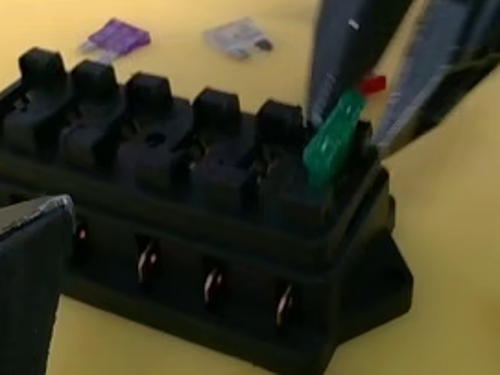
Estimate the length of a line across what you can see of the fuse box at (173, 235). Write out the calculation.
True size ≈ 4.9 cm
Edges: (153, 328), (205, 90)
Size in the image = √((205 - 153)² + (328 - 90)²) = 244 px
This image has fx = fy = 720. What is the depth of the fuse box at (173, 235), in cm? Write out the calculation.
Distance = focal length · true size / size in the image = 720 · 4.9 / 244 = 14.5 cm
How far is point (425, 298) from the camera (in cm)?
14.2
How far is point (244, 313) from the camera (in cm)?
13.6
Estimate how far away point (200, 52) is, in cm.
23.1
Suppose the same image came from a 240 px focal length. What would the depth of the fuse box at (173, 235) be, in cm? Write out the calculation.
Distance = focal length · true size / size in the image = 240 · 4.9 / 244 = 4.8 cm
